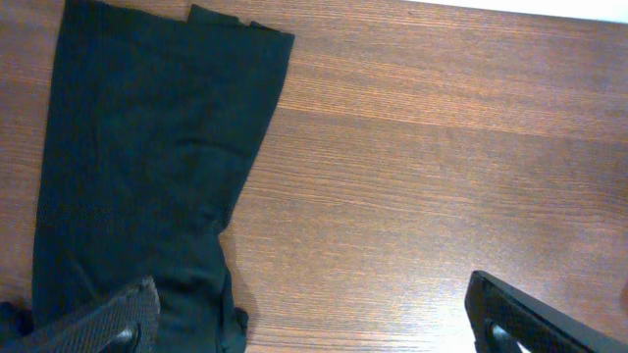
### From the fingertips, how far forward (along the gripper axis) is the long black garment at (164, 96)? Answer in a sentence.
To be level with the long black garment at (164, 96), the gripper must still advance 11.6 inches.

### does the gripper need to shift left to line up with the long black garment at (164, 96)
Yes.

